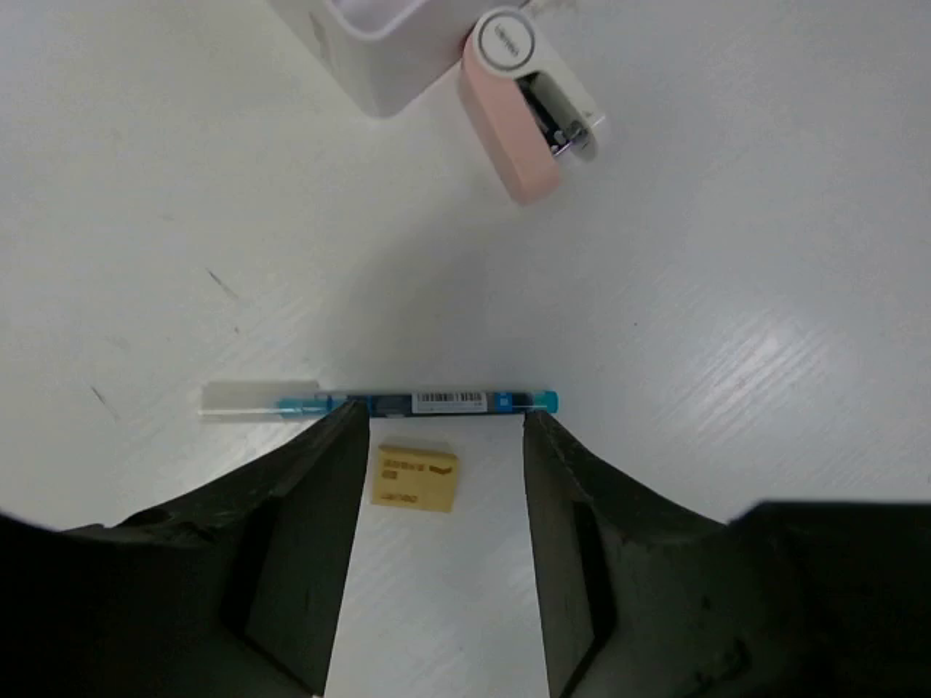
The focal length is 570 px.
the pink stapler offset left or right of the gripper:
3.0 cm to the right.
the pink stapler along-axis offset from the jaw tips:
12.6 cm.
